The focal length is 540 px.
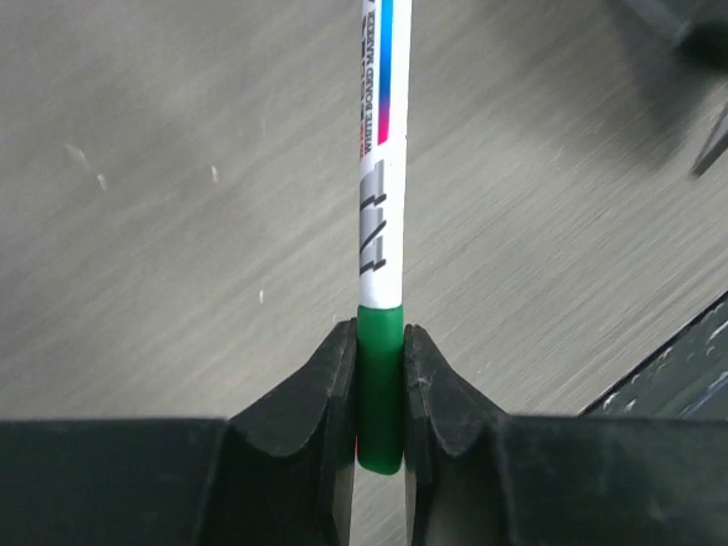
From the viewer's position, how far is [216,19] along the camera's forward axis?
0.890 ft

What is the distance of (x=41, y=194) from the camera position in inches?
10.71

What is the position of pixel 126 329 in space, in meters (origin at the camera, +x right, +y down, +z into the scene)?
(-0.130, 0.031, 0.297)

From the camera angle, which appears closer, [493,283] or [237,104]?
[237,104]

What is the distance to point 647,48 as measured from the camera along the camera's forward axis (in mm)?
331

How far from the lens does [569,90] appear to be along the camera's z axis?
0.325m

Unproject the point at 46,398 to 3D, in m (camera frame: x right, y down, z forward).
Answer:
(-0.172, 0.068, 0.295)

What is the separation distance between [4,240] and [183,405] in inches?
5.01

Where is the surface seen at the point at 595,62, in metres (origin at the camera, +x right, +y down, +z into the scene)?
(0.144, -0.131, 0.325)

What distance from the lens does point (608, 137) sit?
1.112ft

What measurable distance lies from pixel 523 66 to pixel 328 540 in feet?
0.998

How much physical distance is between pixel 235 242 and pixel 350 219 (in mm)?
66

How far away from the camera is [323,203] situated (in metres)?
0.306

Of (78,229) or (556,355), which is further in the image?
(556,355)

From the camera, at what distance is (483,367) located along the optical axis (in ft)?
1.171

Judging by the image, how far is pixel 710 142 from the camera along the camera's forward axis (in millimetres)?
348

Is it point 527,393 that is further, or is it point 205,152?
point 527,393

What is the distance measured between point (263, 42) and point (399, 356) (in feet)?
0.703

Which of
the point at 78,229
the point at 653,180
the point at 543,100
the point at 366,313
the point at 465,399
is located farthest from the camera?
the point at 653,180

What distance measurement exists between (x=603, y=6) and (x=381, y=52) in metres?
0.271

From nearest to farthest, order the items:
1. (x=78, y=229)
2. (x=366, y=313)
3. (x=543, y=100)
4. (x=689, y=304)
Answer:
(x=366, y=313), (x=78, y=229), (x=543, y=100), (x=689, y=304)

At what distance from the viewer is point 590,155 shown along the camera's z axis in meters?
0.339

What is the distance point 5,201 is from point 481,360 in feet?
0.938
